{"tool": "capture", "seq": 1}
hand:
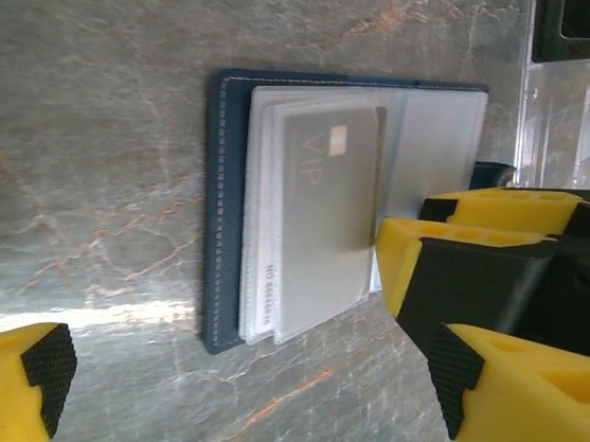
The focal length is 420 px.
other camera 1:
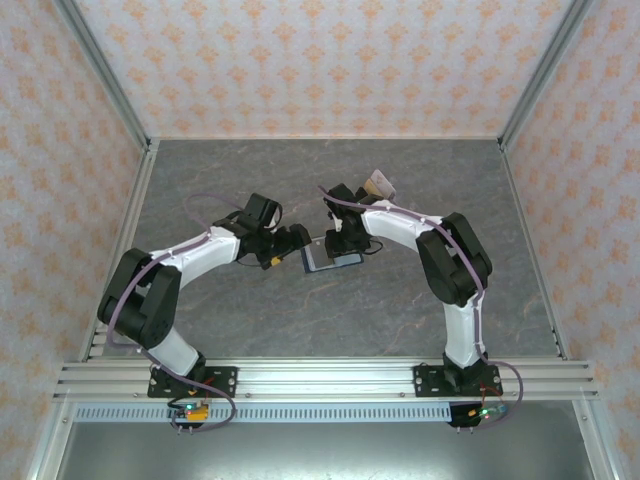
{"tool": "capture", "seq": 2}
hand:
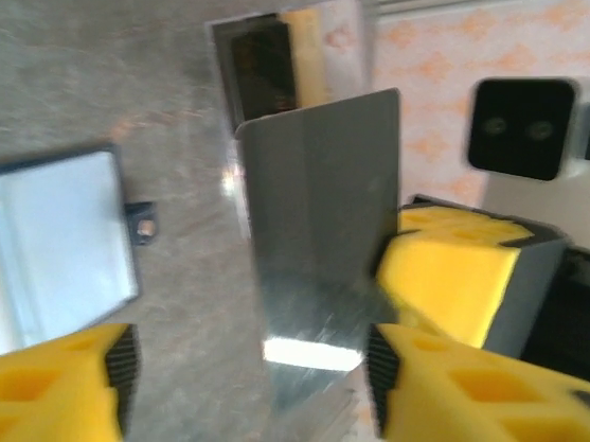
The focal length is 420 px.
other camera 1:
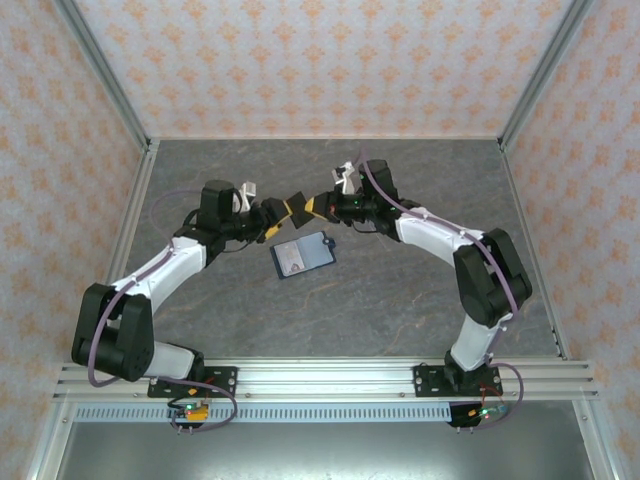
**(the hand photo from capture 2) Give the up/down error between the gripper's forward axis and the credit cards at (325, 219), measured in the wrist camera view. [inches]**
up by 0.7 in

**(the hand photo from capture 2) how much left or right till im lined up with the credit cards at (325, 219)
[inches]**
right by 0.8 in

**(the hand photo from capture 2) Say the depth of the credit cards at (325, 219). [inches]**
4.3 in

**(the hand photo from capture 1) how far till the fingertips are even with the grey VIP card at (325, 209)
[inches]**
2.9 in

